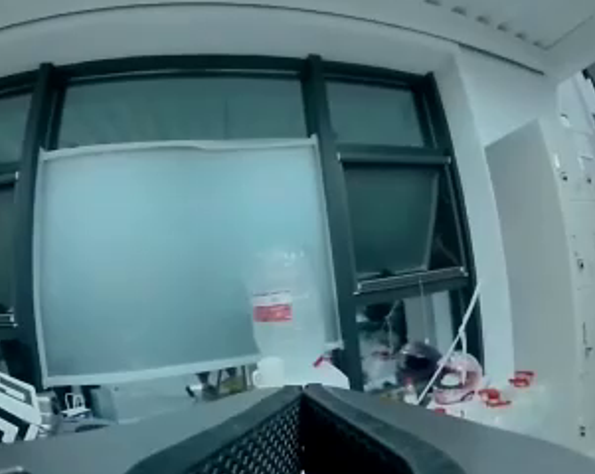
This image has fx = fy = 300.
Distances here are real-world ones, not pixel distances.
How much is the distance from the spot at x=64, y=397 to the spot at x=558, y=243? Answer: 258 cm.
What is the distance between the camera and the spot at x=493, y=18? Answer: 167 cm.
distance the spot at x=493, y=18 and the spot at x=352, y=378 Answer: 265 cm.
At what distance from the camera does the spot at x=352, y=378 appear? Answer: 153 cm.
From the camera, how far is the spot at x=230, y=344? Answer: 148 cm.
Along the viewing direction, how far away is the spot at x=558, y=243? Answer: 118 cm.
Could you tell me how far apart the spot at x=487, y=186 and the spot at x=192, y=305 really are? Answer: 180 cm.
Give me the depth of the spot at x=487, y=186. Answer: 160 cm.
